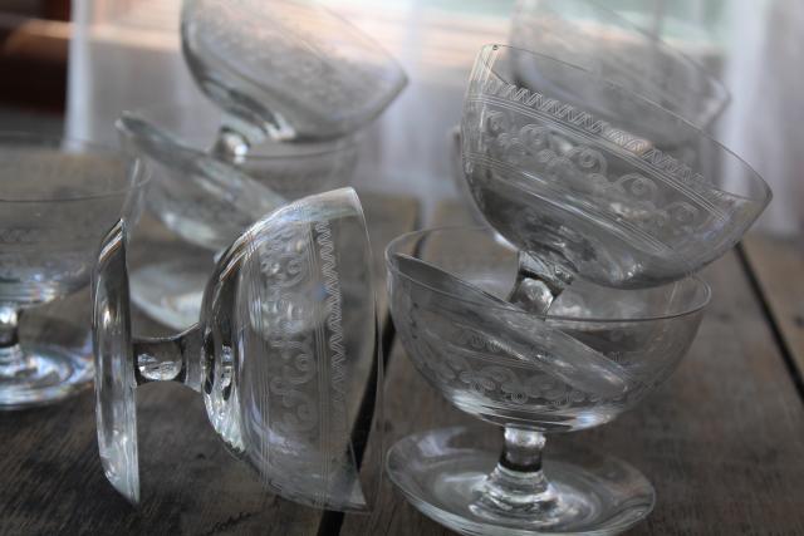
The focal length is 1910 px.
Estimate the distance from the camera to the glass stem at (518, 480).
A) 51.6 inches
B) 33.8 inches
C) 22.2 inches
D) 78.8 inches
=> C
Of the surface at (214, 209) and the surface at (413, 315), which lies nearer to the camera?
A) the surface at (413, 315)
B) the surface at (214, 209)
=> A
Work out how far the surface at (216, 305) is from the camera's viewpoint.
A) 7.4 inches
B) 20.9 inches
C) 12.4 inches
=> B
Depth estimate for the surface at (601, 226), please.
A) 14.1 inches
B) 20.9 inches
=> B
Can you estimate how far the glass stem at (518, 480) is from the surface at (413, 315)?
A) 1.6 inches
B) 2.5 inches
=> B
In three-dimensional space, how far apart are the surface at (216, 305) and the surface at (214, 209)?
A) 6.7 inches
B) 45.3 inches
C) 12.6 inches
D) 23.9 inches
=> A
